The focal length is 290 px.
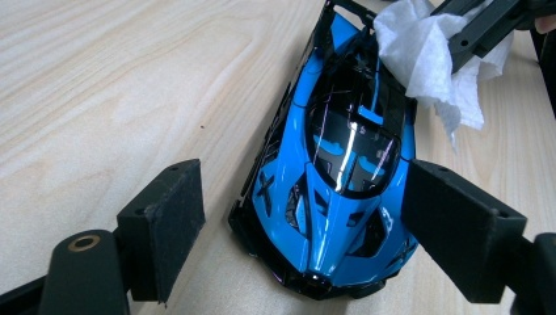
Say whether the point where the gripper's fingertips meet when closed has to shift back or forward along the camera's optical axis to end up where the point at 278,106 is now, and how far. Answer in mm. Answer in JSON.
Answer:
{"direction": "forward", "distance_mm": 27}

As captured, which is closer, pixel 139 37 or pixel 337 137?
pixel 337 137

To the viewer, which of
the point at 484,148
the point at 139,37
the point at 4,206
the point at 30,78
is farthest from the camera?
the point at 484,148

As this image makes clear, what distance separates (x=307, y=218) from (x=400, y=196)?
3.3cm

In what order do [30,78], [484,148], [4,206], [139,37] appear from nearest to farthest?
[4,206]
[30,78]
[139,37]
[484,148]

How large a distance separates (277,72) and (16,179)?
12.6 cm

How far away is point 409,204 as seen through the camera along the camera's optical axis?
0.289 feet

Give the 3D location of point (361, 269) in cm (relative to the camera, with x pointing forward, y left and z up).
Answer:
(9.7, -2.8, -3.8)

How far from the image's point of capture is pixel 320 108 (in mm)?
105

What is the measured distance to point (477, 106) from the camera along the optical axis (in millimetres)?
146

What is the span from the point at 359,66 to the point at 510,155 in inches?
5.50

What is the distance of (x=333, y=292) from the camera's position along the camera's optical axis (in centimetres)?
9.7

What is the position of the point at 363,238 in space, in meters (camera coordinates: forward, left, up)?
(0.097, -0.029, -0.028)

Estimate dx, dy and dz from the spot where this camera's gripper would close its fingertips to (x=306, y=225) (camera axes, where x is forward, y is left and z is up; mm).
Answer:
(-17, 0, -15)

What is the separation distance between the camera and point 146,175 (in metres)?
0.11

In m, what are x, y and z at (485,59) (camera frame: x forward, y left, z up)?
(0.147, -0.108, 0.051)

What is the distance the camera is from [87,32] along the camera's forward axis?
143 millimetres

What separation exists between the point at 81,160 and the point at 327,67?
105mm

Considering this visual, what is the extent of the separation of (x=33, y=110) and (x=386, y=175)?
140 millimetres

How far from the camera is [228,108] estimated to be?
0.464 ft

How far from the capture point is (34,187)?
10.0cm

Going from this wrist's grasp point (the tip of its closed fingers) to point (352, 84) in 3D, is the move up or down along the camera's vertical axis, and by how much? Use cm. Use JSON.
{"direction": "up", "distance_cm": 3.6}

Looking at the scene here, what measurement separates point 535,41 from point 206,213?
0.38 meters

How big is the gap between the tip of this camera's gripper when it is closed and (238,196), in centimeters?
2.8

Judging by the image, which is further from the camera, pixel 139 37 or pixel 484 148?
pixel 484 148

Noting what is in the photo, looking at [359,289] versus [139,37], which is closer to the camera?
[359,289]

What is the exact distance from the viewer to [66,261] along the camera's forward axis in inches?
1.90
